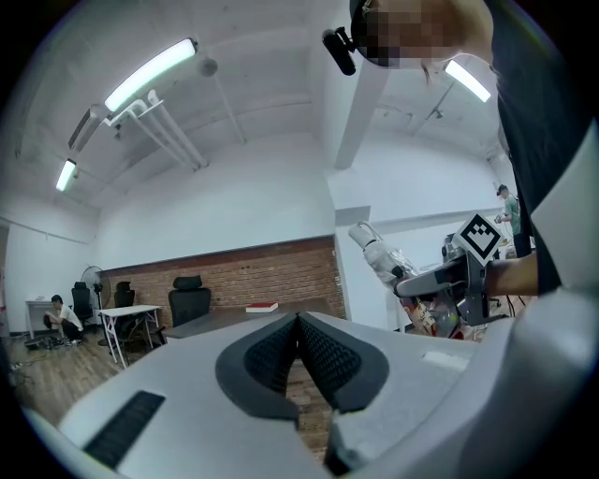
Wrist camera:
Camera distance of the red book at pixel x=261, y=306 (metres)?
About 1.239 metres
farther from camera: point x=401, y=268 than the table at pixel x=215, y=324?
Nope
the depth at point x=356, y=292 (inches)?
About 55.1 inches
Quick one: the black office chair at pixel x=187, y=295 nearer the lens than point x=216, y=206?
Yep
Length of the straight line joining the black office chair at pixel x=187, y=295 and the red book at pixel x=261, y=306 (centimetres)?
About 97.8 centimetres
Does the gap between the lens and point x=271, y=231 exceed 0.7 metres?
Yep
